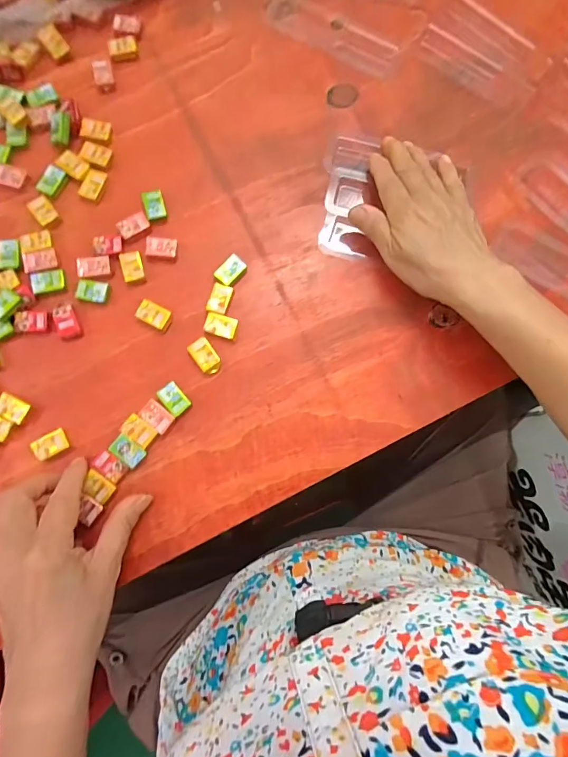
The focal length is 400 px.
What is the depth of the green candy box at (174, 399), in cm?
31.8
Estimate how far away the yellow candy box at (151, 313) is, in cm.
32.9
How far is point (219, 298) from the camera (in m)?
0.331
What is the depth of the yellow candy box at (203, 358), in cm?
32.6
